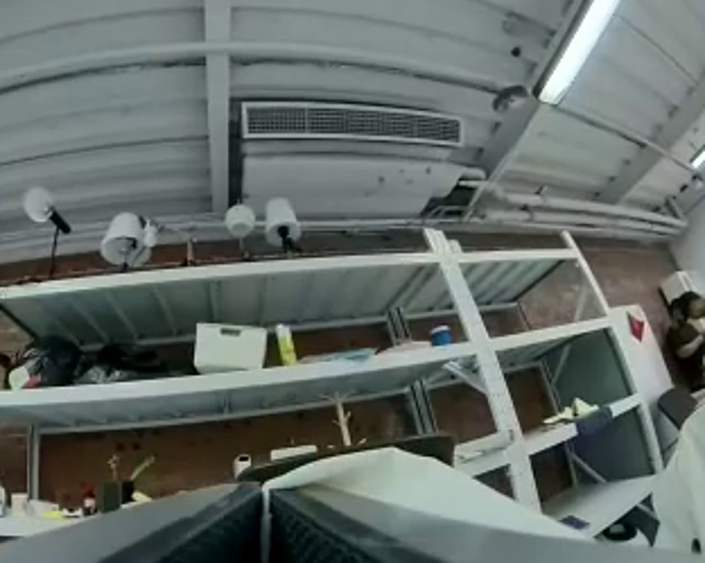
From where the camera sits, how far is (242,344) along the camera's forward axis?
1.055 m

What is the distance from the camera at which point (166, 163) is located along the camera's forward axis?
70.53 inches

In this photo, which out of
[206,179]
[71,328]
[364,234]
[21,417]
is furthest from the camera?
[364,234]

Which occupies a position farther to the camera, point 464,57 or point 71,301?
point 464,57

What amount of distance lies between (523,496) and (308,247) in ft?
5.650

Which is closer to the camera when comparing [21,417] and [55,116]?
[21,417]

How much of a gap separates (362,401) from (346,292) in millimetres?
588

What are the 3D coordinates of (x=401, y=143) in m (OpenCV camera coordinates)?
(0.291, -0.775, 1.936)

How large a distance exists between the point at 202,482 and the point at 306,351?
0.847 meters

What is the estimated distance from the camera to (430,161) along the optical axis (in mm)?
2066

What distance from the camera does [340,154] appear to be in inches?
72.90

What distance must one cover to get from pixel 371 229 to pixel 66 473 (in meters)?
2.201

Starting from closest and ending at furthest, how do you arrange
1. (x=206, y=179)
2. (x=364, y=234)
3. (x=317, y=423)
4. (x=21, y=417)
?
1. (x=21, y=417)
2. (x=317, y=423)
3. (x=206, y=179)
4. (x=364, y=234)

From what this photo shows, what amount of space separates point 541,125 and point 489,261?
1.527 metres

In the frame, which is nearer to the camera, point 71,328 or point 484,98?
point 71,328

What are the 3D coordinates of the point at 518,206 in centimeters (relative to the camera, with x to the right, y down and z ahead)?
(127.4, -57.2, 261.8)

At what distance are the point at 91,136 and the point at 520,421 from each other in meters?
2.957

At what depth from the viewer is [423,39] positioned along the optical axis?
65.69 inches

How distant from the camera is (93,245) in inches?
66.49

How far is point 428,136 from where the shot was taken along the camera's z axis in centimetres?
188.9

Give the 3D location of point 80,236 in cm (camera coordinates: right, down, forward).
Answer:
(-157.1, -31.5, 159.5)

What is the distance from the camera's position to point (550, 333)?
5.010ft

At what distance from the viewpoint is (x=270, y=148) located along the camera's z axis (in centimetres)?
168.1
